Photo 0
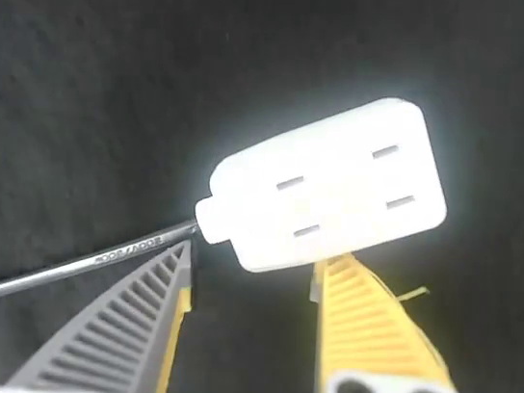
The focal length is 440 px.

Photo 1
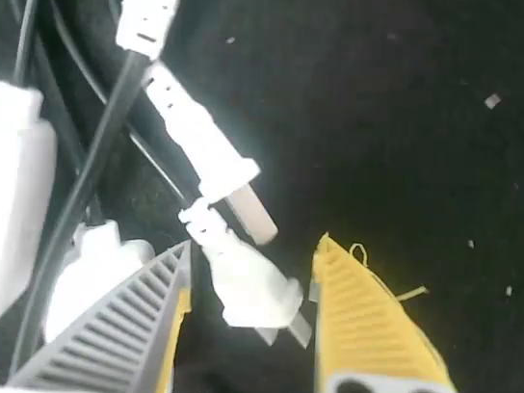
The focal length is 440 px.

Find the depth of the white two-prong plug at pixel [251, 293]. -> 4.3 in
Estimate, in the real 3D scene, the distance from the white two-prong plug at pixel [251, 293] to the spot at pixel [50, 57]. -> 2.9 in
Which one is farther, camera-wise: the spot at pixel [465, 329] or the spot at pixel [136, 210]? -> the spot at pixel [465, 329]
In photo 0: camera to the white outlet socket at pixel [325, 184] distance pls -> 3.8 in
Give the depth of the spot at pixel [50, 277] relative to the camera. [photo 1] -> 4.2 in
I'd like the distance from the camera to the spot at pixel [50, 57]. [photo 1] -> 3.9 in
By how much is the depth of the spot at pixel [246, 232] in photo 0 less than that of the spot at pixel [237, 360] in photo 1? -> 1.2 in
